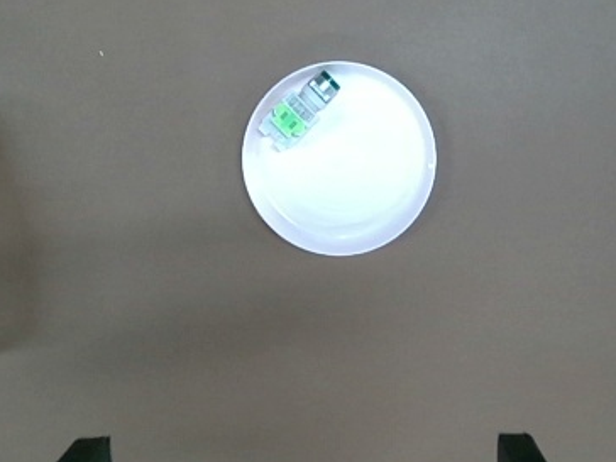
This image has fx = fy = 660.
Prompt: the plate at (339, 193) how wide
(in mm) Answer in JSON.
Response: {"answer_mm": 185}

